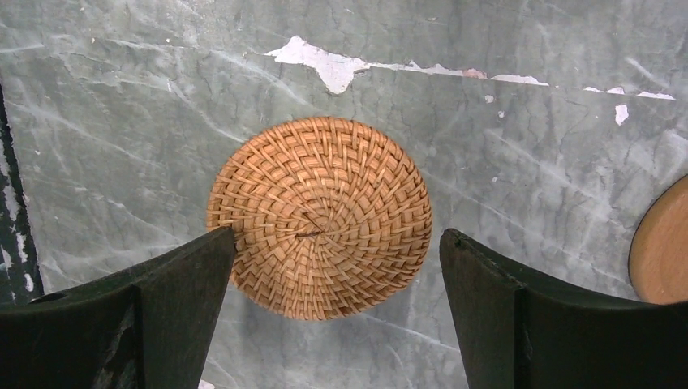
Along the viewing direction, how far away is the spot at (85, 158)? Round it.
Roughly 0.15 m.
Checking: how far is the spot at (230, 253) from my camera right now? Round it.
Roughly 0.15 m.
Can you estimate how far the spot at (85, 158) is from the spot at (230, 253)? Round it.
Roughly 0.07 m.
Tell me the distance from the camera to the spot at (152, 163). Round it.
Roughly 0.15 m.
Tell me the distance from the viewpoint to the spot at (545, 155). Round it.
Roughly 0.16 m.
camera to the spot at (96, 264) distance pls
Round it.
Roughly 0.16 m.
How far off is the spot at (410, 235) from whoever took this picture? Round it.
Roughly 0.16 m.
